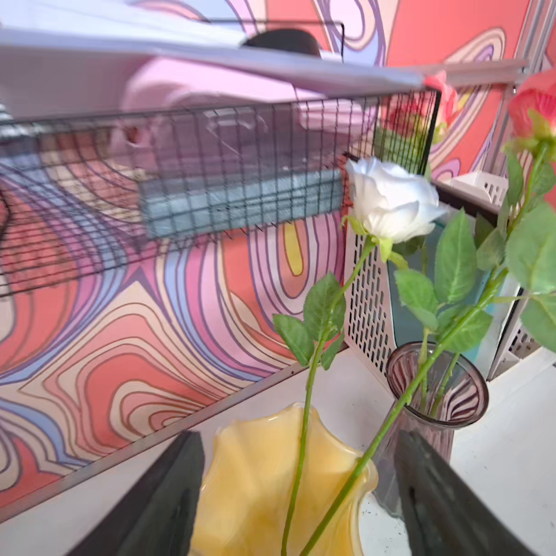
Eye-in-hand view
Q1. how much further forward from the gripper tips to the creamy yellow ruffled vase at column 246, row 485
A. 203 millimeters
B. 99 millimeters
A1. B

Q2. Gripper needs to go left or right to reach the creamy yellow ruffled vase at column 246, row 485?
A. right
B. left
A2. B

